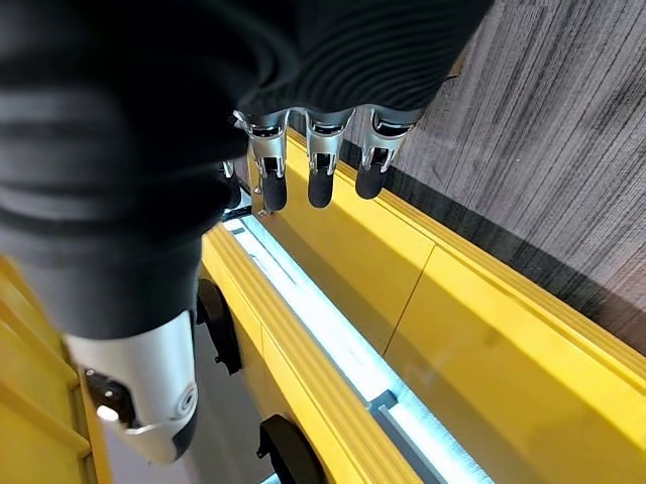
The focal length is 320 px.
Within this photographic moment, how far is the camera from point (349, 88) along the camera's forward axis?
78mm

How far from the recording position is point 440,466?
0.829 meters

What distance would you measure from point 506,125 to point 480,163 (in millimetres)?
88

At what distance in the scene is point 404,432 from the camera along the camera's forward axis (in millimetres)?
923

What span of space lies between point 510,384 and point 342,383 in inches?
14.26

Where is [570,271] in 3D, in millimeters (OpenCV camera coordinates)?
(516, 28, 626)

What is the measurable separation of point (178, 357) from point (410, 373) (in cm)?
84.4

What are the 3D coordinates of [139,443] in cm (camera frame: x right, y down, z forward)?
(-3.8, 4.2, 7.2)

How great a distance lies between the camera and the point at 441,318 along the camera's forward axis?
672 millimetres

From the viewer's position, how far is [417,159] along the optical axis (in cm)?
83.2

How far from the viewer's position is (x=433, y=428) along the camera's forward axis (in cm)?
85.9

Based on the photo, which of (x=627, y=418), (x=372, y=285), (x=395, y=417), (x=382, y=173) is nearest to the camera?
(x=382, y=173)

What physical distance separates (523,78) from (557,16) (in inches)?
3.88

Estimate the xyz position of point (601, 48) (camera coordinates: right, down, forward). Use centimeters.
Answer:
(46.2, -32.9, 49.1)

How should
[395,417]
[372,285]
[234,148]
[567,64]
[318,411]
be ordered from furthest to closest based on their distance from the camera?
[395,417], [372,285], [567,64], [318,411], [234,148]

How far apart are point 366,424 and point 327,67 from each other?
395mm

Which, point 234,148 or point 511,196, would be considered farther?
point 511,196

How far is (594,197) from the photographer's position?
1.839 feet

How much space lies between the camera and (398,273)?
74.8cm

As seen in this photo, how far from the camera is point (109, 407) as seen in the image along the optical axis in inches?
2.60

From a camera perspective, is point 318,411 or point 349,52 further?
point 318,411

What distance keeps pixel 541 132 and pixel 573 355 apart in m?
0.400

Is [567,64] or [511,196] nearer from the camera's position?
[567,64]
